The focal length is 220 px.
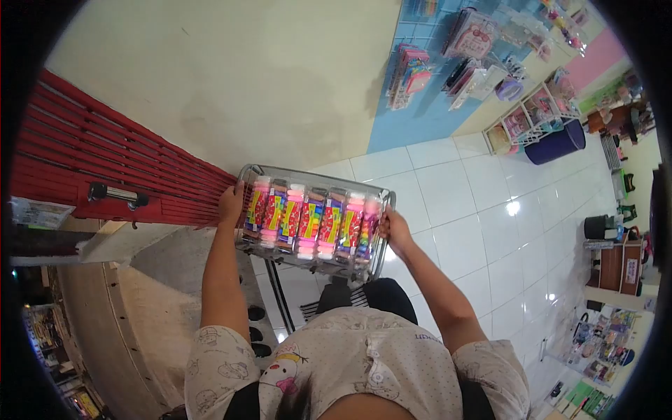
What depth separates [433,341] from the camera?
0.781ft

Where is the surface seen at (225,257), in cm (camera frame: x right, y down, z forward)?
(-22.6, 8.0, 38.9)

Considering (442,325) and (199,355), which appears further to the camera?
(442,325)

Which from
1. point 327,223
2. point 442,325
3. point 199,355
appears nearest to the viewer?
point 199,355

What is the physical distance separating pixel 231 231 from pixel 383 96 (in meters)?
0.691

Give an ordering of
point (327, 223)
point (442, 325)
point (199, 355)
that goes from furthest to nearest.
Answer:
point (327, 223) → point (442, 325) → point (199, 355)

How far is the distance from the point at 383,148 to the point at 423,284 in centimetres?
108.2

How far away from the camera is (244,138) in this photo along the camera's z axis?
2.506 ft

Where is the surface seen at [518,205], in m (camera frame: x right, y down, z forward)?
(1.519, -0.097, 1.338)

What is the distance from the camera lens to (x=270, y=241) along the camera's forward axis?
0.611 metres

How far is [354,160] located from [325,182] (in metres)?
0.796

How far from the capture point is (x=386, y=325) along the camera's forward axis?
0.286 m

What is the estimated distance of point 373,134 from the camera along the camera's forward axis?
41.65 inches

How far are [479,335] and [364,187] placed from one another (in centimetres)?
47.8

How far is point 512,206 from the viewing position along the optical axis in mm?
1324

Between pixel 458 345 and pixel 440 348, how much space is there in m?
0.145

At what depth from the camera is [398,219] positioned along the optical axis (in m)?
0.510

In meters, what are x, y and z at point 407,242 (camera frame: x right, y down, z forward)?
(0.161, 0.058, 0.475)

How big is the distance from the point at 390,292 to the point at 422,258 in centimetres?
39.7

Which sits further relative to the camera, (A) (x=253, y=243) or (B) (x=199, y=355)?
(A) (x=253, y=243)

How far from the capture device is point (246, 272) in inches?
52.54

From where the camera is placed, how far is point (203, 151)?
707 mm
